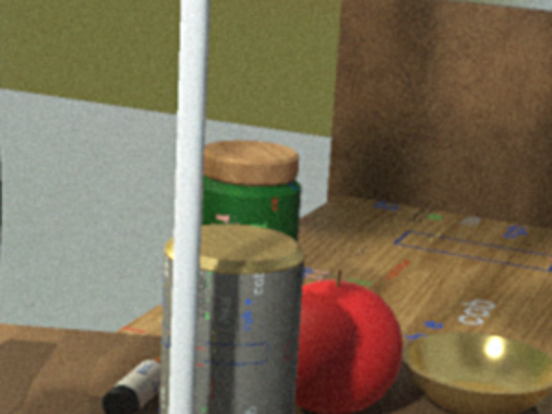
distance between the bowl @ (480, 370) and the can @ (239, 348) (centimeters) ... 23.3
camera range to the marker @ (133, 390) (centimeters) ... 64.1
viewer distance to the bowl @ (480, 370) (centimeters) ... 71.6
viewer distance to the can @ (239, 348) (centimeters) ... 53.5
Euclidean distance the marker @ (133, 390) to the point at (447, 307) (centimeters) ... 29.4
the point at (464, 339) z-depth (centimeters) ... 72.4
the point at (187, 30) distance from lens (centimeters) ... 46.4
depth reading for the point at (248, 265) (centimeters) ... 52.8
